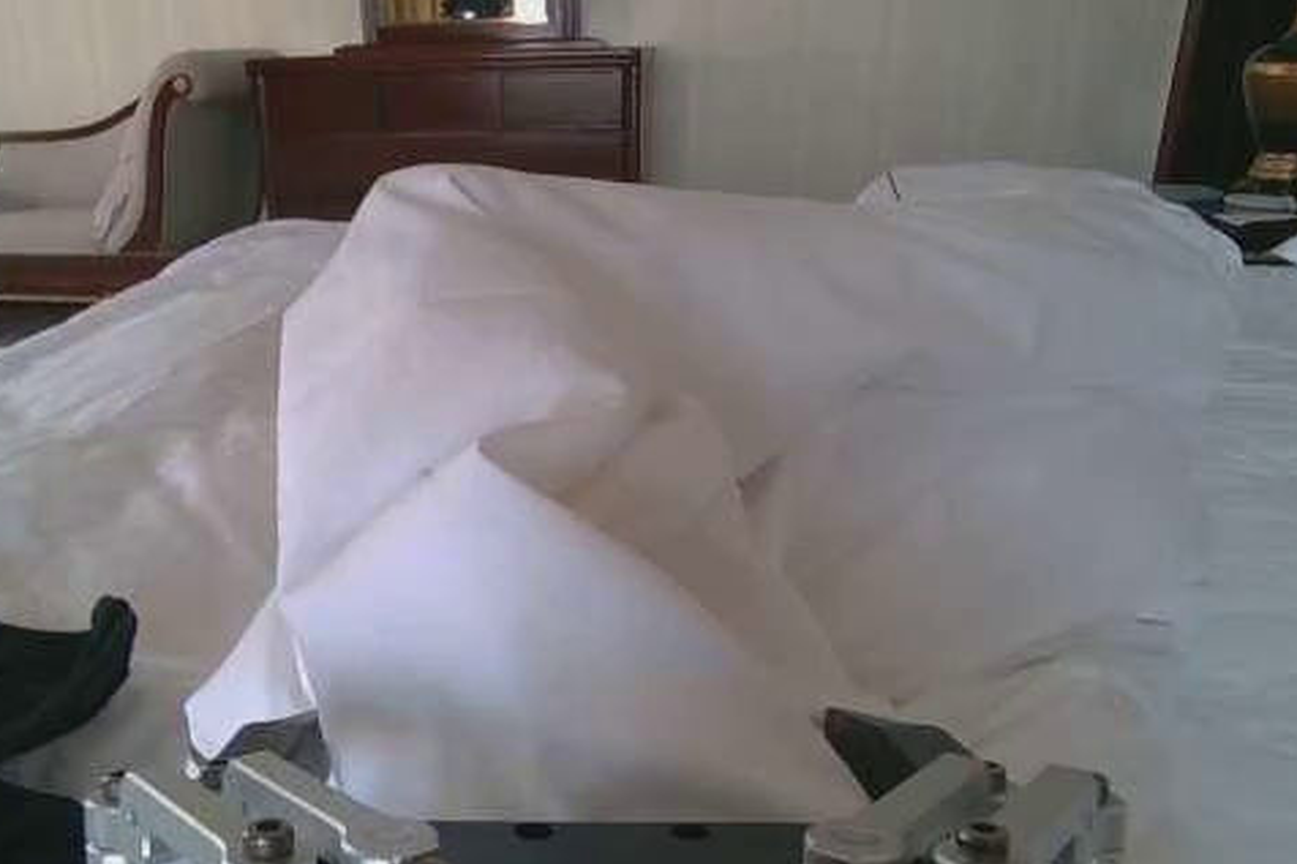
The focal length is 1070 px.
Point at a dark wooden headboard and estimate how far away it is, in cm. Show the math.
Position in the image: (363, 110)
Edges: (266, 140), (638, 102)
Apparent size = √((638 - 266)² + (140 - 102)²) = 374 px
True size ≈ 110.9 cm
Depth = focal length × true size / apparent size = 1070 × 110.9 / 374 = 317.3 cm
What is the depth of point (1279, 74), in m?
1.999
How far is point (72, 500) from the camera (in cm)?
75.8
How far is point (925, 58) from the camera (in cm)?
325.7
